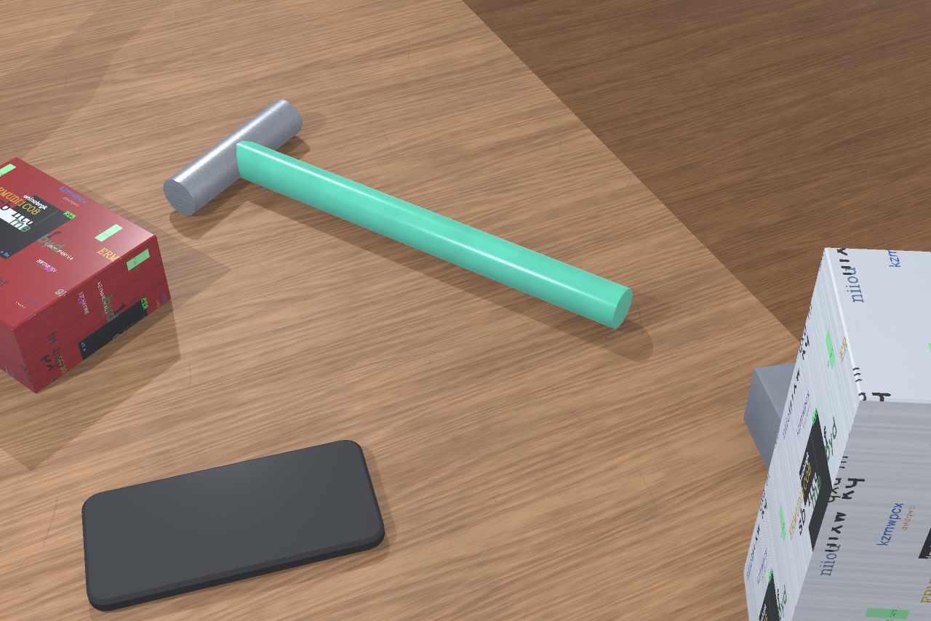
How far is the hammer seen at column 386, row 216 from where the picture was taken? Report lengths in cm. No need to be exact. -> 73cm.
How far is the spot at column 122, row 534 from where the picture was taken? Report lengths in cm. No need to be exact. -> 57cm.
How far is the box seen at column 67, row 275 from where the picture was taken? Report lengths in cm. No need to be exact. -> 65cm.
How far is the phone seen at column 228, row 524 from where the picture was taken? Report lengths in cm. No need to be exact. -> 58cm.
How far is the spot at column 348, row 448 from where the picture was taken? Report lengths in cm. No need to be exact. -> 61cm.
How far is the spot at column 700, row 7 from where the picture was taken? Report lengths in cm. No need to be exact. -> 280cm.
Find the distance between the spot at column 779, row 120 and the camera. Report lengths in cm. No need to be exact. -> 245cm.
Tell which is farther away: the spot at column 272, row 463 or the spot at column 428, row 149. -> The spot at column 428, row 149.
